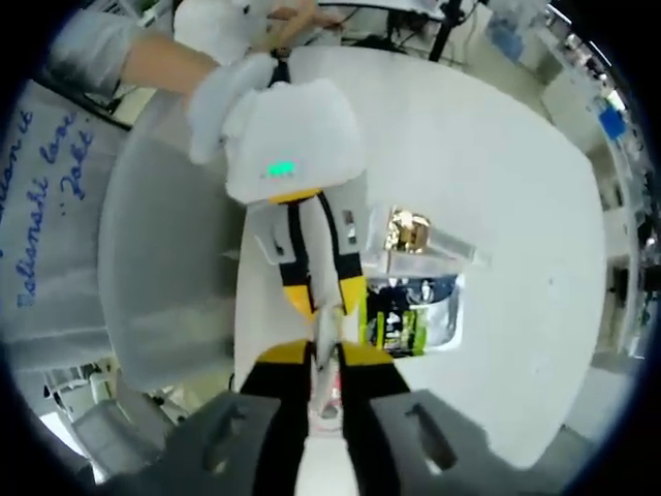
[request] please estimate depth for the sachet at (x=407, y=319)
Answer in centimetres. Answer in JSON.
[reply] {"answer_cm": 26.3}
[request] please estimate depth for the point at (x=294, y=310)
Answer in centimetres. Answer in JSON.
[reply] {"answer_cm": 27.6}
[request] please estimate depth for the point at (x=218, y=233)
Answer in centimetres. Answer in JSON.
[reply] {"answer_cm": 29.3}
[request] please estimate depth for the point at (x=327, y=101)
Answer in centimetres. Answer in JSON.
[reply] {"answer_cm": 7.5}
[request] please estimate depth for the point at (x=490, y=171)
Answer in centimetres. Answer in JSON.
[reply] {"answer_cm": 28.6}
